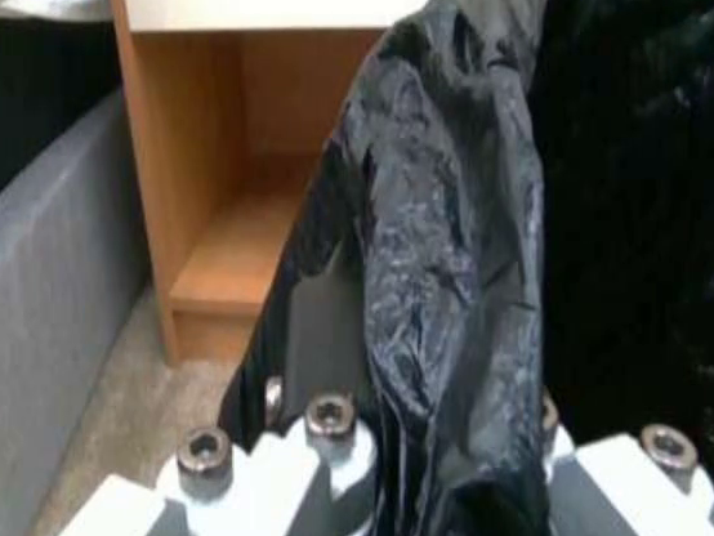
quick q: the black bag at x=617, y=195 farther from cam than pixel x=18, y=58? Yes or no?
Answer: No.
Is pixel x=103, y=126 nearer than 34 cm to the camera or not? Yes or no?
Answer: No.
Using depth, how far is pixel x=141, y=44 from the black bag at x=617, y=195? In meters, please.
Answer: 0.463 m.
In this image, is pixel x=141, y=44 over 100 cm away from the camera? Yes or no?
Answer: No.
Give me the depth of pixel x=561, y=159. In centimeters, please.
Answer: 18.6 cm.
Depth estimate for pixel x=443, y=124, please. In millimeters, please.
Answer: 122 mm.
